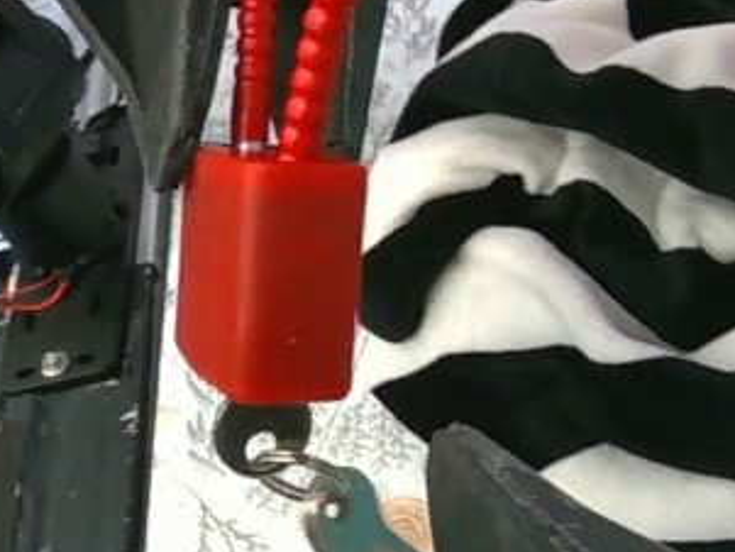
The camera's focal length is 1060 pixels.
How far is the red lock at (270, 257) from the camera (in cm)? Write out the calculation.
True size ≈ 3.1 cm
Edges: (262, 404), (276, 155)
Size in the image = √((276 - 262)² + (404 - 155)²) = 249 px
Depth = focal length · true size / size in the image = 1060 · 3.1 / 249 = 13.2 cm
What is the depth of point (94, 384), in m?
0.53
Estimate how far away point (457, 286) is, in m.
0.40
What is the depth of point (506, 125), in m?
0.41
